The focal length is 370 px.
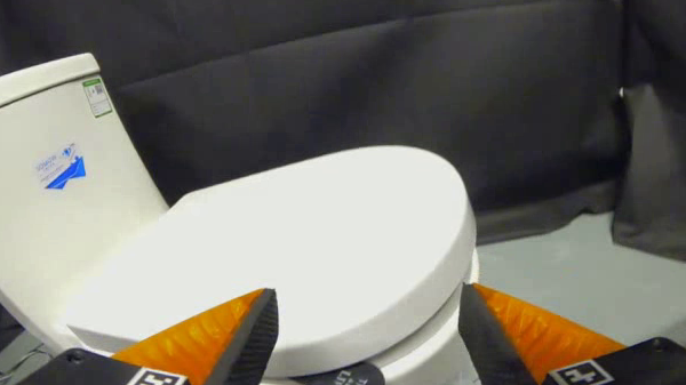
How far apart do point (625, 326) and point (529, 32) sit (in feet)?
2.689

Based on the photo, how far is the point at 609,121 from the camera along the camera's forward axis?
0.772 m

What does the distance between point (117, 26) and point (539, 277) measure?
4.341 ft

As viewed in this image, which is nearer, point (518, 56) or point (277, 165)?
point (518, 56)

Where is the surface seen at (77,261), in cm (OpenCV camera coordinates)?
(-37.4, 13.3, 40.9)

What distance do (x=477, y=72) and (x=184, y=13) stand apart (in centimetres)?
66.9

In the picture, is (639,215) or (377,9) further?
(639,215)

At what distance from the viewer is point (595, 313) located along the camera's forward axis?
68.8 cm

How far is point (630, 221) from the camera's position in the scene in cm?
86.1

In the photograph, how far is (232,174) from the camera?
0.880 meters

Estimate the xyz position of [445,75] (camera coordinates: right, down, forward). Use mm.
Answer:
(218, -281, 727)

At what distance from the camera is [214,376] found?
0.311 ft

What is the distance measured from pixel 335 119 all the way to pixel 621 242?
0.928 metres

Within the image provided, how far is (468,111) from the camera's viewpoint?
774 mm

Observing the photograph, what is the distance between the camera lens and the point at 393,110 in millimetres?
777

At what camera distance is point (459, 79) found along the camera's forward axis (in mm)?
730
